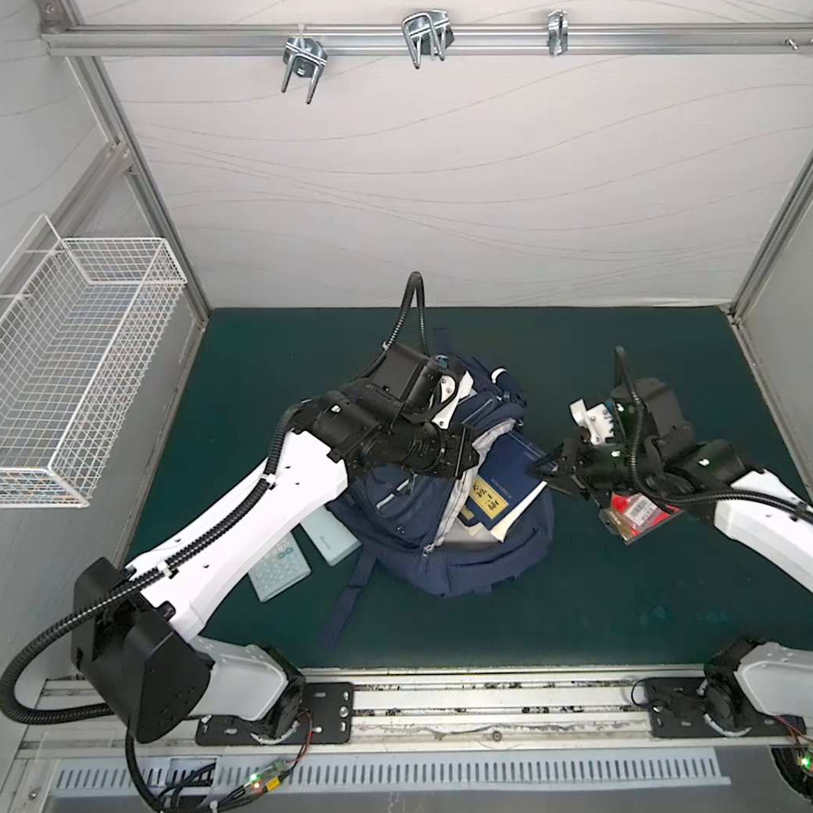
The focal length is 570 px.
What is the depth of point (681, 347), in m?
1.201
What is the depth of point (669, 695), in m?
0.764
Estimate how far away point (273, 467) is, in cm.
48.4
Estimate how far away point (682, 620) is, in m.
0.835
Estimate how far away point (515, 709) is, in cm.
76.9
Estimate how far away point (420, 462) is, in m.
0.651
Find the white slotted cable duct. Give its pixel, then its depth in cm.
(518, 767), 72.0 cm
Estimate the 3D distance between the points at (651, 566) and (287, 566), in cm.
56.0
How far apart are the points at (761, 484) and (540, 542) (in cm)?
31.1
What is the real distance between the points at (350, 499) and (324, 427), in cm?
37.8
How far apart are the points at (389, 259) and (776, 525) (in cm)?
85.6
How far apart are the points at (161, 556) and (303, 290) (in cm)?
85.2
